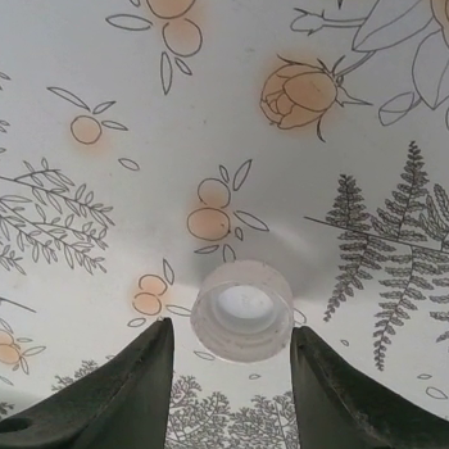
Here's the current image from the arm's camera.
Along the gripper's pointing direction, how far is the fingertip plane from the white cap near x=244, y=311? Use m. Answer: 0.005 metres
